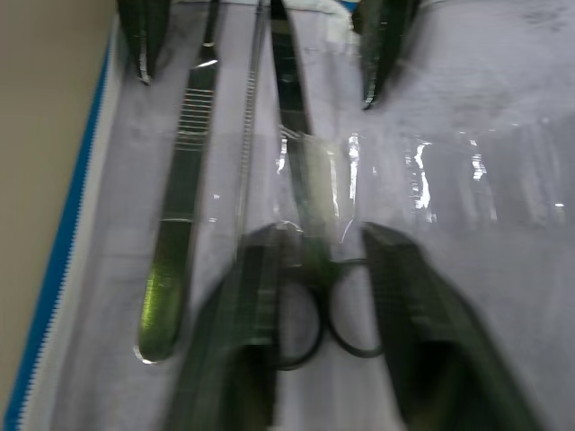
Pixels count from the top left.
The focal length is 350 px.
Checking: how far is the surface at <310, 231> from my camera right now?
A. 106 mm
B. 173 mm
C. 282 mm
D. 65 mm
A.
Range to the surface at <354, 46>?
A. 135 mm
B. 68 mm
A.
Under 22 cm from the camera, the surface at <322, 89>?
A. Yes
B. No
A.
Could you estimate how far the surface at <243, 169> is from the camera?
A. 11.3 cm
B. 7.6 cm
A.
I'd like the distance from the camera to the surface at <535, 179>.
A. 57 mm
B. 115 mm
B.
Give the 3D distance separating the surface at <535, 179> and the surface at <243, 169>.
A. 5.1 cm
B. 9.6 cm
B.
